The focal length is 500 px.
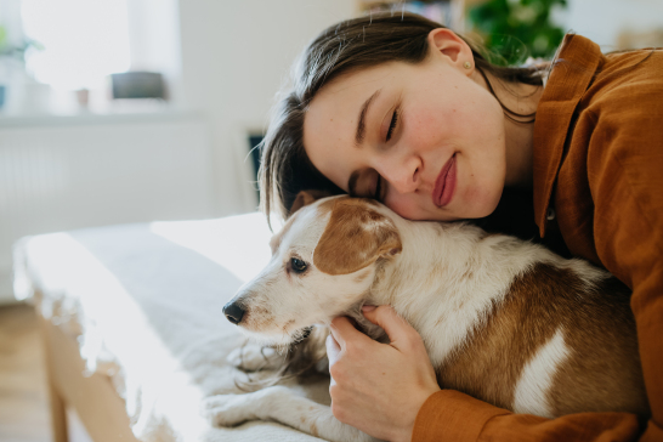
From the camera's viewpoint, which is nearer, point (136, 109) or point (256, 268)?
point (256, 268)

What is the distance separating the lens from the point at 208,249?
181cm

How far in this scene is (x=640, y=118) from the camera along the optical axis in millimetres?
696

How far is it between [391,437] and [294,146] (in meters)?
0.69

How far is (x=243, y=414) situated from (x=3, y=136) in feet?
10.5

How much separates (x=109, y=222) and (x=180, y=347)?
112 inches

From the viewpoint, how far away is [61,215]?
3545 mm

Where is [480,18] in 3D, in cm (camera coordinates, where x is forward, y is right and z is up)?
(330, 99, 134)

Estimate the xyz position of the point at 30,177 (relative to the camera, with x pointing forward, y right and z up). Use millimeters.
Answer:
(3439, -2047, 294)

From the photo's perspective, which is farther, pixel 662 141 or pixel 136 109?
pixel 136 109

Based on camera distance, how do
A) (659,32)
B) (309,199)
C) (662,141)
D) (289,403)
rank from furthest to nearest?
1. (659,32)
2. (309,199)
3. (289,403)
4. (662,141)

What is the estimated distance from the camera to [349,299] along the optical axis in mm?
1009

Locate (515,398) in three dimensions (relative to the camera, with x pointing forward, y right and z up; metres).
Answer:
(0.82, 0.30, -0.29)

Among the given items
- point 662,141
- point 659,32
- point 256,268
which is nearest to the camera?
point 662,141

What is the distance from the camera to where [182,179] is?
13.0 ft

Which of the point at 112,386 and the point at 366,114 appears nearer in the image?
the point at 366,114

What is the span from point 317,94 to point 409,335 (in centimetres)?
54

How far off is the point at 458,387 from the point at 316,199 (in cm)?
56

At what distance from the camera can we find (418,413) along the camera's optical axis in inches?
30.5

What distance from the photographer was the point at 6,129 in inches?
132

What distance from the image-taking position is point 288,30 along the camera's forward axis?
14.5 feet

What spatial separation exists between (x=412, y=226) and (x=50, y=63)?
385 centimetres

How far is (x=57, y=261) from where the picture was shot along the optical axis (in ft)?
5.73
